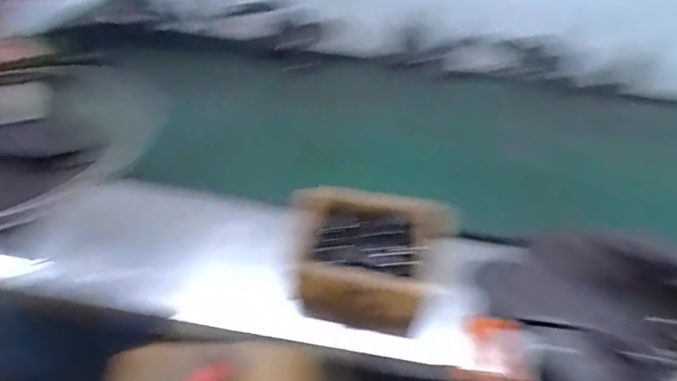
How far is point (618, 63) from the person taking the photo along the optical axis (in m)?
1.08

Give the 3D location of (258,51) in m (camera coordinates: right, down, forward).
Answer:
(-0.197, -0.343, 1.068)

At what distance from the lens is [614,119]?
105.2 cm

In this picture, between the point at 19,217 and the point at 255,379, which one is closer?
the point at 255,379

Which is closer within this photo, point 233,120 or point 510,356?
point 510,356

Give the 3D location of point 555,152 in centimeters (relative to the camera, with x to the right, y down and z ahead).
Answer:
(52.9, -9.3, 105.7)

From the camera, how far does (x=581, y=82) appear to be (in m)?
1.06

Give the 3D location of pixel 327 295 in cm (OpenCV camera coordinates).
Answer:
(-1.3, 12.5, 51.4)

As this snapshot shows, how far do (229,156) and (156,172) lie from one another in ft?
0.77

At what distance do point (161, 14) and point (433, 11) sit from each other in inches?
30.03

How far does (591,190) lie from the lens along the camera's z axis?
106.8 cm

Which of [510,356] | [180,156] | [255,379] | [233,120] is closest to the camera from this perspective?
[255,379]

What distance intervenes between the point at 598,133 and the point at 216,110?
901mm

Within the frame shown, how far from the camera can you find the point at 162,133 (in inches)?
31.40

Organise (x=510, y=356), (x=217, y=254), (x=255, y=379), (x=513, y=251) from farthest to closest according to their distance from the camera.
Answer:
(x=217, y=254), (x=513, y=251), (x=510, y=356), (x=255, y=379)

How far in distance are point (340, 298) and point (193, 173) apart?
576 mm

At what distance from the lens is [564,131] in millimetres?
1049

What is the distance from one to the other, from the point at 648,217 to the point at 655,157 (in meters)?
0.14

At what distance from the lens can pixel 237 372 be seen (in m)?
0.40

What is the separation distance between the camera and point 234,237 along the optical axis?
80.1 centimetres

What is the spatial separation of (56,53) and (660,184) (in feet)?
4.36

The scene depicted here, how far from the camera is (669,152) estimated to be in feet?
3.36
